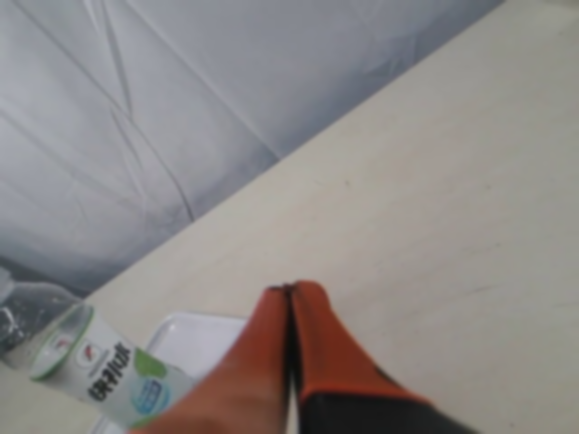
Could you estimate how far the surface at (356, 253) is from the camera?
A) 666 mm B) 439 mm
B
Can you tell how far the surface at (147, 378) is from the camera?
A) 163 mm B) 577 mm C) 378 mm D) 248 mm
C
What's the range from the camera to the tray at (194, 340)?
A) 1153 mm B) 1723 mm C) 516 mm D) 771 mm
C
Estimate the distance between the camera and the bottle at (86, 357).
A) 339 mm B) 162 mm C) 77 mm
A
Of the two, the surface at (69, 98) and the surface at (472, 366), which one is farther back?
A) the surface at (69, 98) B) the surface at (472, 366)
A
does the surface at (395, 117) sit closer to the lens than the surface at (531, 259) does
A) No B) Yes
A
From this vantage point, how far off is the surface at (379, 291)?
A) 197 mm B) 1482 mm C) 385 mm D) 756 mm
C
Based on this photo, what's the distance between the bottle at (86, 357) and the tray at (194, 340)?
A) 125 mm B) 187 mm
B
